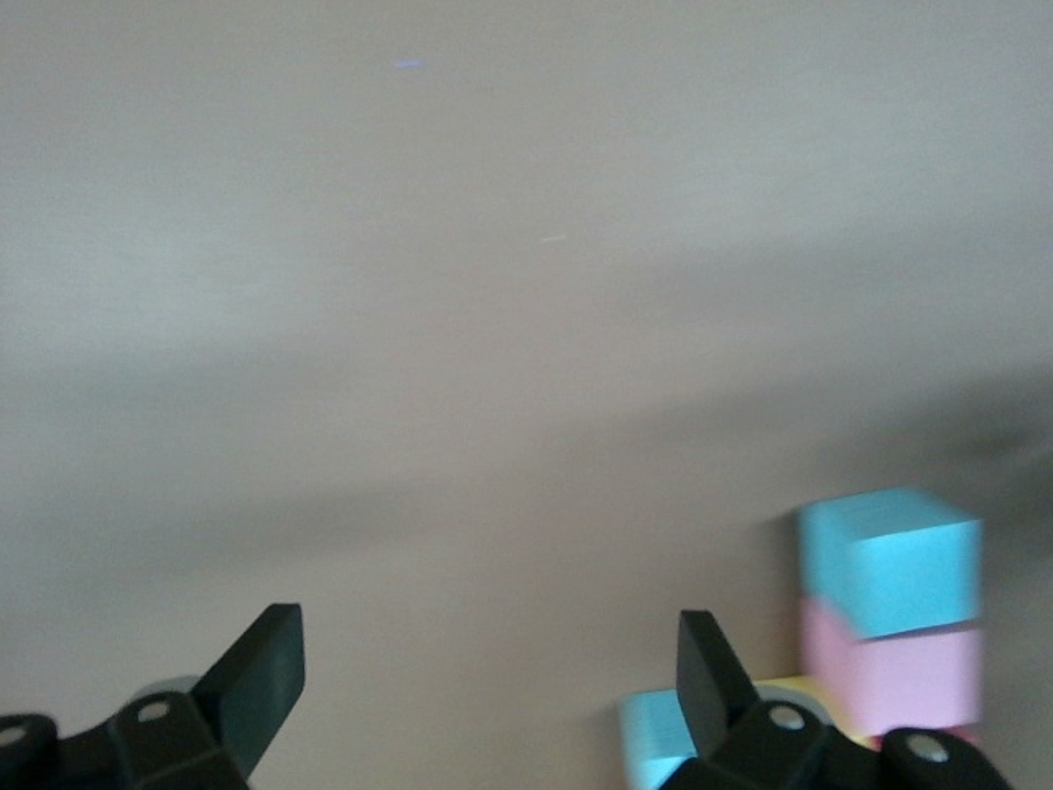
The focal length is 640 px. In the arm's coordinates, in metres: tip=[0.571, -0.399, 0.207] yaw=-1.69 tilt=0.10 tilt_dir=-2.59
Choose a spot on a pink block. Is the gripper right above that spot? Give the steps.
Pink block: pixel (915, 678)
Spot straight below the gripper: (490, 448)
Offset right in the image ≈ 0.234 m
Offset up in the image ≈ -0.128 m
Image right, in the arm's axes = (cos(yaw), sin(yaw)) = (cos(-1.69), sin(-1.69)) = (-0.119, -0.993)
Image up, in the arm's axes = (-sin(yaw), cos(yaw)) = (0.993, -0.119)
Move = offset right · image right + offset up · image up = 0.234 · (-0.119, -0.993) + (-0.128) · (0.993, -0.119) = (-0.155, -0.217) m
Goal = tip + move = (0.571, -0.399) + (-0.155, -0.217) = (0.416, -0.616) m
Length of the move = √((-0.155)² + (-0.217)²) = 0.267 m
Lined up (within 0.02 m)? 0.267 ≥ 0.02, so no
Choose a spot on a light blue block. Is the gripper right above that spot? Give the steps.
Light blue block: pixel (890, 555)
Spot straight below the gripper: (490, 448)
Offset right in the image ≈ 0.212 m
Offset up in the image ≈ -0.053 m
Image right, in the arm's axes = (cos(yaw), sin(yaw)) = (cos(-1.69), sin(-1.69)) = (-0.119, -0.993)
Image up, in the arm's axes = (-sin(yaw), cos(yaw)) = (0.993, -0.119)
Move = offset right · image right + offset up · image up = 0.212 · (-0.119, -0.993) + (-0.053) · (0.993, -0.119) = (-0.078, -0.204) m
Goal = tip + move = (0.571, -0.399) + (-0.078, -0.204) = (0.493, -0.603) m
Length of the move = √((-0.078)² + (-0.204)²) = 0.218 m
Lined up (within 0.02 m)? 0.218 ≥ 0.02, so no
